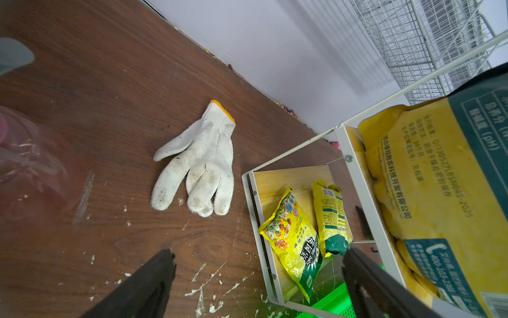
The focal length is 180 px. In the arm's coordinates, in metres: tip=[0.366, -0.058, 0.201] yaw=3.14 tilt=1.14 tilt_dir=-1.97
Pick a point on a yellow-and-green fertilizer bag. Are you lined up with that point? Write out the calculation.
Yellow-and-green fertilizer bag: pixel (288, 230)
Where the gripper would land, going straight down: (159, 263)
Offset right in the picture ≈ 0.168 m
Offset up in the picture ≈ 0.045 m
Picture right, in the arm's axes = (cos(yaw), sin(yaw)) = (cos(3.14), sin(3.14)) = (-1.000, 0.002)
Picture up, in the arm's axes = (-sin(yaw), cos(yaw)) = (-0.002, -1.000)
Move = offset right · picture right + offset up · picture up = 0.168 · (-1.000, 0.002) + 0.045 · (-0.002, -1.000) = (-0.168, -0.045) m
New position = tip + move = (0.366, -0.058) + (-0.168, -0.045) = (0.198, -0.103) m
Distance to move = √((-0.168)² + (-0.045)²) = 0.174 m
Lined up (within 0.02 m)? 0.174 ≥ 0.02, so no
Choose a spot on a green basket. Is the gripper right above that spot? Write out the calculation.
Green basket: pixel (336, 303)
Where the gripper would land, going straight down: (159, 263)
Offset right in the picture ≈ 0.252 m
Offset up in the picture ≈ -0.050 m
Picture right, in the arm's axes = (cos(yaw), sin(yaw)) = (cos(3.14), sin(3.14)) = (-1.000, 0.002)
Picture up, in the arm's axes = (-sin(yaw), cos(yaw)) = (-0.002, -1.000)
Move = offset right · picture right + offset up · picture up = 0.252 · (-1.000, 0.002) + (-0.050) · (-0.002, -1.000) = (-0.252, 0.051) m
New position = tip + move = (0.366, -0.058) + (-0.252, 0.051) = (0.114, -0.007) m
Distance to move = √((-0.252)² + 0.051²) = 0.257 m
Lined up (within 0.02 m)? 0.257 ≥ 0.02, so no
